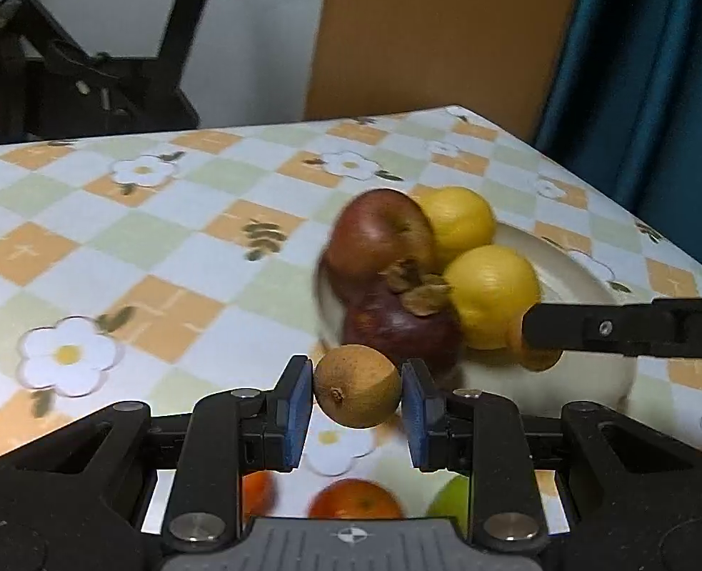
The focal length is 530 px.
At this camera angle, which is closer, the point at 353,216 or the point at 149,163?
the point at 353,216

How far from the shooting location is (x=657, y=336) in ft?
0.485

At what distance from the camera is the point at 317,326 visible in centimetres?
30.1

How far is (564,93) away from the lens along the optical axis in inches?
25.66

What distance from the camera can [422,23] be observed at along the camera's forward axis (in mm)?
607

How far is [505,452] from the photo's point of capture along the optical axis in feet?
0.274

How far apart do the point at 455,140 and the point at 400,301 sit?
386 mm

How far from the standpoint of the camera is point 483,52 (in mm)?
630

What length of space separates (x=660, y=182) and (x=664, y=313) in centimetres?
48.8

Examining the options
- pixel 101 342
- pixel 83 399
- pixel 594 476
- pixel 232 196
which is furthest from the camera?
pixel 232 196

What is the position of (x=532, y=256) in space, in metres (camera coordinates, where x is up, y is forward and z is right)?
(0.019, 0.367, 0.129)

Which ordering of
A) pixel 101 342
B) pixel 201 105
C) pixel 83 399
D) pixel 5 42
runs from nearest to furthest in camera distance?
pixel 83 399 → pixel 101 342 → pixel 5 42 → pixel 201 105

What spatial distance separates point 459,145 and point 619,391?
0.371 metres

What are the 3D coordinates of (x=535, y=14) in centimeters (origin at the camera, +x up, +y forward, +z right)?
(34.3, 59.3, 23.8)

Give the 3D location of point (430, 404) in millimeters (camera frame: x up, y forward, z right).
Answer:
(-27, 118, 18)

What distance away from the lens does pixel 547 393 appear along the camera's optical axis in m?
0.278

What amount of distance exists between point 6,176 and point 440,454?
0.412m

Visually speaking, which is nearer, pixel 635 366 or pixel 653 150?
pixel 635 366

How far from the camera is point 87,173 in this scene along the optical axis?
390 millimetres

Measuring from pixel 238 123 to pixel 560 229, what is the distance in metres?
1.034

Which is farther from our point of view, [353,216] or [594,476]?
[353,216]

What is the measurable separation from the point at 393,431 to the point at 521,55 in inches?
22.28

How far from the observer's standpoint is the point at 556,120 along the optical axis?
678 millimetres
